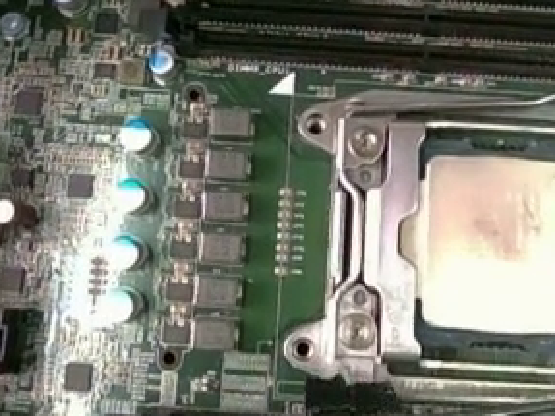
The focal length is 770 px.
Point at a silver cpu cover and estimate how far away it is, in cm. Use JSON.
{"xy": [499, 225], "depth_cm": 18.6}
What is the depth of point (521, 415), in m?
0.18
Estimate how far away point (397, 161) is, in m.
0.19
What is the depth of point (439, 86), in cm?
20.0
